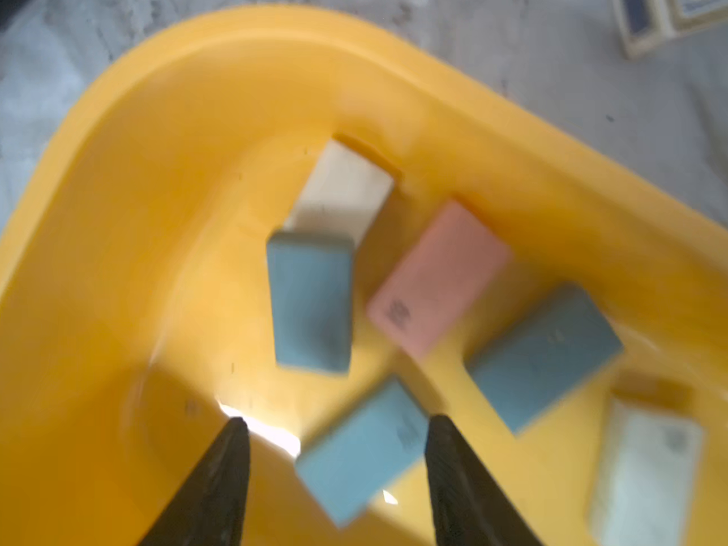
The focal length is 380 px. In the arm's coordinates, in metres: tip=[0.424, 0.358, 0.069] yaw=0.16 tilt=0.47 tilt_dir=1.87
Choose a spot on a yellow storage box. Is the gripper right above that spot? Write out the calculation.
Yellow storage box: pixel (68, 235)
Where the gripper would land: (350, 377)
Error right in the image ≈ -0.055 m
Error up in the image ≈ 0.047 m
Image right, in the arm's axes = (cos(yaw), sin(yaw)) = (cos(0.16), sin(0.16)) = (0.987, 0.159)
Image up, in the arm's axes = (-sin(yaw), cos(yaw)) = (-0.159, 0.987)
Move = error right × image right + error up × image up = -0.055 × (0.987, 0.159) + 0.047 × (-0.159, 0.987) = (-0.062, 0.038) m
New position = tip + move = (0.424, 0.358) + (-0.062, 0.038) = (0.362, 0.396) m
Length of the move = √((-0.062)² + 0.038²) = 0.073 m
Lined up (within 0.02 m)? 0.073 ≥ 0.02, so no
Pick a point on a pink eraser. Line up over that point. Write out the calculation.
Pink eraser: pixel (440, 283)
Where the gripper would land: (350, 377)
Error right in the image ≈ 0.029 m
Error up in the image ≈ 0.033 m
Image right, in the arm's axes = (cos(yaw), sin(yaw)) = (cos(0.16), sin(0.16)) = (0.987, 0.159)
Image up, in the arm's axes = (-sin(yaw), cos(yaw)) = (-0.159, 0.987)
Move = error right × image right + error up × image up = 0.029 × (0.987, 0.159) + 0.033 × (-0.159, 0.987) = (0.023, 0.037) m
New position = tip + move = (0.424, 0.358) + (0.023, 0.037) = (0.447, 0.395) m
Length of the move = √(0.023² + 0.037²) = 0.044 m
Already lined up (within 0.02 m)? 0.044 ≥ 0.02, so no
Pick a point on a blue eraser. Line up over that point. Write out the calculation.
Blue eraser: pixel (363, 456)
Where the gripper would land: (350, 377)
Error right in the image ≈ 0.005 m
Error up in the image ≈ -0.020 m
Image right, in the arm's axes = (cos(yaw), sin(yaw)) = (cos(0.16), sin(0.16)) = (0.987, 0.159)
Image up, in the arm's axes = (-sin(yaw), cos(yaw)) = (-0.159, 0.987)
Move = error right × image right + error up × image up = 0.005 × (0.987, 0.159) + (-0.020) × (-0.159, 0.987) = (0.008, -0.019) m
New position = tip + move = (0.424, 0.358) + (0.008, -0.019) = (0.432, 0.339) m
Length of the move = √(0.008² + (-0.019)²) = 0.021 m
Already lined up (within 0.02 m)? 0.021 ≥ 0.02, so no
